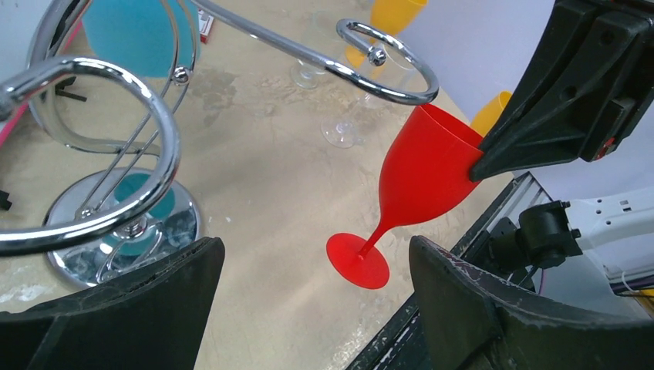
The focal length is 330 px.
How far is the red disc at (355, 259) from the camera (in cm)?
33.0
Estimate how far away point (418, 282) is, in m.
0.132
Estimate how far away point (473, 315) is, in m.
0.083
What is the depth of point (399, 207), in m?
0.285
